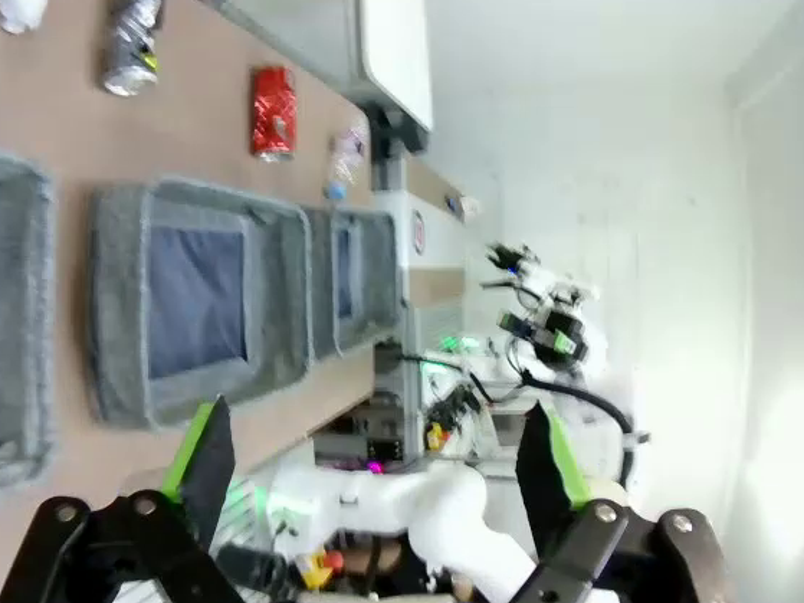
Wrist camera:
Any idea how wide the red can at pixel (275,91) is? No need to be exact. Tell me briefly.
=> Edge to edge, the red can at pixel (275,91) spans 6 centimetres.
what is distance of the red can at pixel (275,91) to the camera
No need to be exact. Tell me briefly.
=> The red can at pixel (275,91) sits 66 centimetres from the camera.
